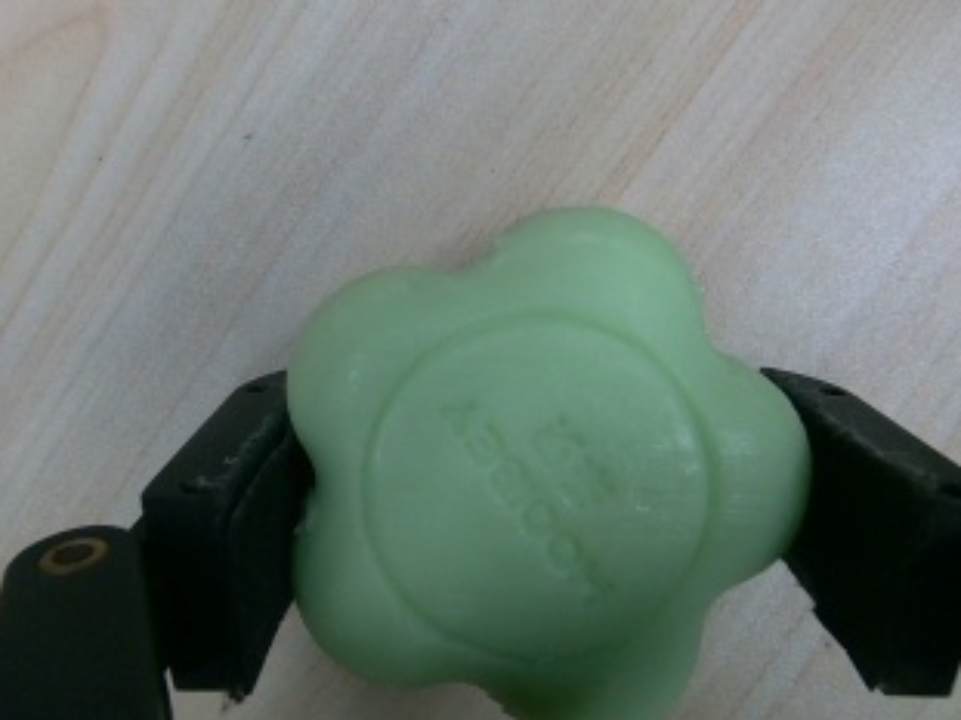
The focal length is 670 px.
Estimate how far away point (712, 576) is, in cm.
7.5
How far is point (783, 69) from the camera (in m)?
0.105
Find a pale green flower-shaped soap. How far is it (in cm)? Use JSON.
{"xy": [560, 458], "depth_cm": 7.0}
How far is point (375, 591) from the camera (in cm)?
7.2
